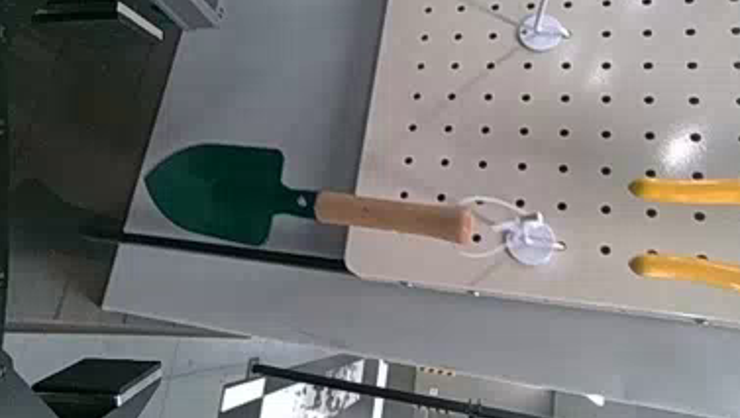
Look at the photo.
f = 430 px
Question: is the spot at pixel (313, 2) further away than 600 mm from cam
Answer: no

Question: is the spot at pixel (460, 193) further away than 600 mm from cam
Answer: no

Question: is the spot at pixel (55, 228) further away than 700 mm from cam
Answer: no

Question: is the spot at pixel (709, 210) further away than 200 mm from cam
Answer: yes

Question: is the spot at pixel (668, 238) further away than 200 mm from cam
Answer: yes

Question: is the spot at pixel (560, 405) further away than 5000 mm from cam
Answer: no

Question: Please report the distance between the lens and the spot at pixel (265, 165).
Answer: I'd estimate 264 mm.

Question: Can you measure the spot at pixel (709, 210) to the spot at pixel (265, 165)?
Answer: Roughly 295 mm in a straight line.

